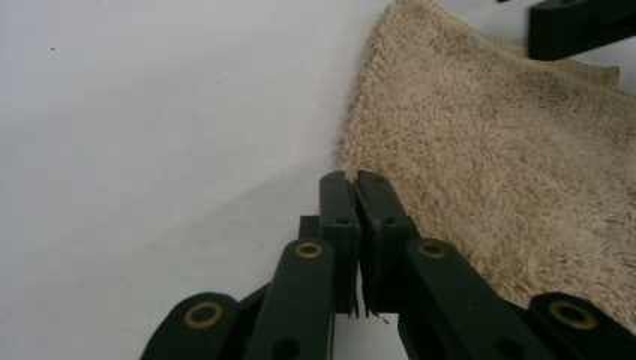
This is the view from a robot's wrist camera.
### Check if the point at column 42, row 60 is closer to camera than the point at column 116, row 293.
No

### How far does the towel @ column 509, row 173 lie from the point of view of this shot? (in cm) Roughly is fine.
13 cm

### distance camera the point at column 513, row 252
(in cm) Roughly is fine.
11 cm

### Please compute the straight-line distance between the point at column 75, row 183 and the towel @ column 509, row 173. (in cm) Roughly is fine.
16 cm

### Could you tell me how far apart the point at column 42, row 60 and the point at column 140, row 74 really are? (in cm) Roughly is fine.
3 cm

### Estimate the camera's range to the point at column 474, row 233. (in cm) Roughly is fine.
11 cm

